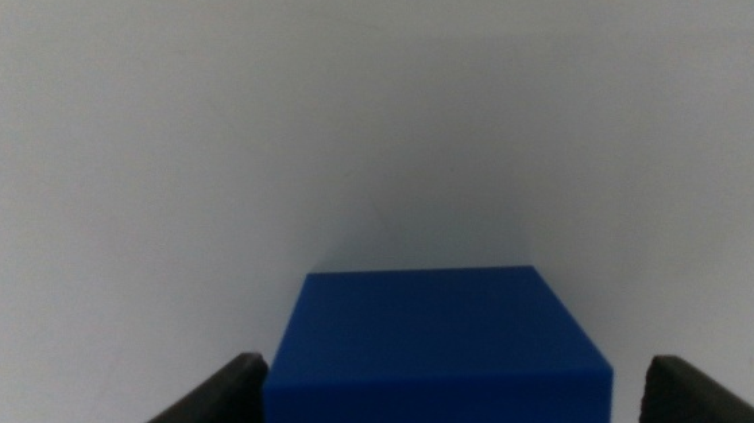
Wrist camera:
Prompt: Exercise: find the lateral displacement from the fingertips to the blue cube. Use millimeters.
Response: 4 to the left

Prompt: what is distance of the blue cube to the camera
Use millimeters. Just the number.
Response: 99

